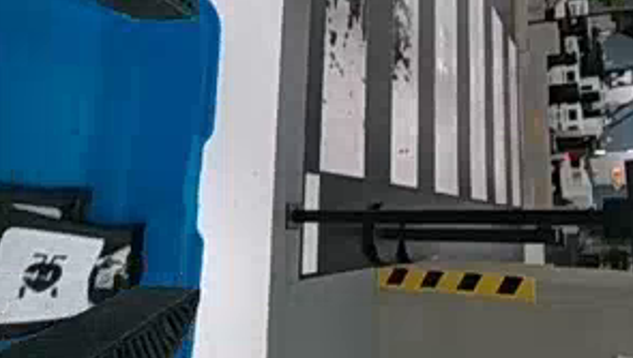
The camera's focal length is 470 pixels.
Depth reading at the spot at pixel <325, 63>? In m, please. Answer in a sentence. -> The spot at pixel <325, 63> sits about 2.1 m away.
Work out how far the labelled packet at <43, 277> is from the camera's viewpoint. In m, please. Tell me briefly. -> Around 0.3 m.
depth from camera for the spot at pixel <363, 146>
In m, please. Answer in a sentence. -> Its depth is about 2.4 m.
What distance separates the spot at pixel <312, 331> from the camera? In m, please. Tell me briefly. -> Somewhere near 2.0 m.
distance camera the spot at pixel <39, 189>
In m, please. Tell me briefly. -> Estimated at 0.4 m.
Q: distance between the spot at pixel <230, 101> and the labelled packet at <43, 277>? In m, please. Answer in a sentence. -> They're about 0.3 m apart.
